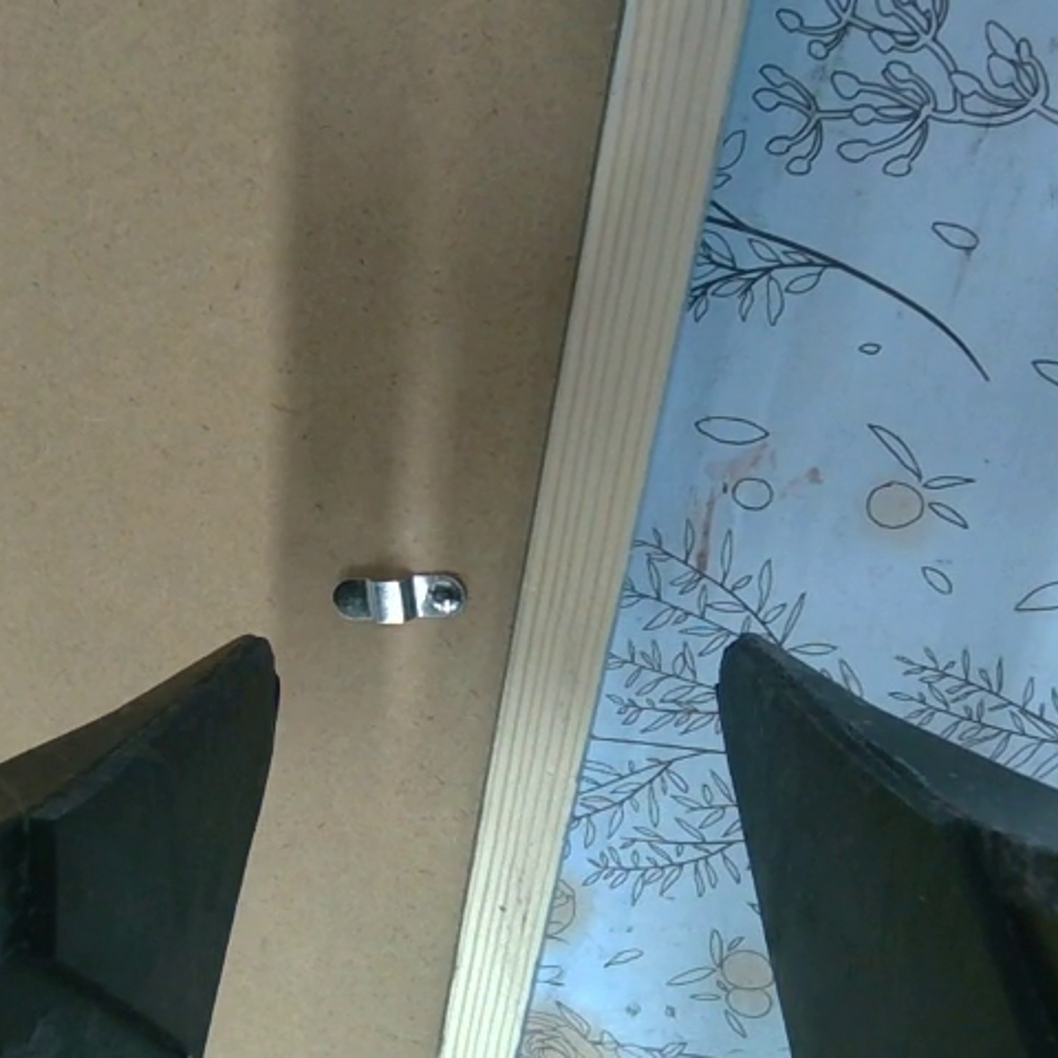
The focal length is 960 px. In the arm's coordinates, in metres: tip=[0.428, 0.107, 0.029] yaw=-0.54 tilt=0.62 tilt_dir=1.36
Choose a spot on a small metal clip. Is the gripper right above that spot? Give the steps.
Small metal clip: at (417, 596)
Where the gripper would land: (512, 629)
Error right in the picture ≈ -0.017 m
Error up in the picture ≈ 0.004 m
Picture right, in the arm's axes = (cos(yaw), sin(yaw)) = (cos(-0.54), sin(-0.54)) = (0.858, -0.514)
Picture up, in the arm's axes = (-sin(yaw), cos(yaw)) = (0.514, 0.858)
Move = error right × picture right + error up × picture up = -0.017 × (0.858, -0.514) + 0.004 × (0.514, 0.858) = (-0.013, 0.012) m
Target = tip + move = (0.428, 0.107) + (-0.013, 0.012) = (0.415, 0.119) m
Length of the move = √((-0.013)² + 0.012²) = 0.018 m
Lined up (within 0.02 m)? 0.018 < 0.02, so yes
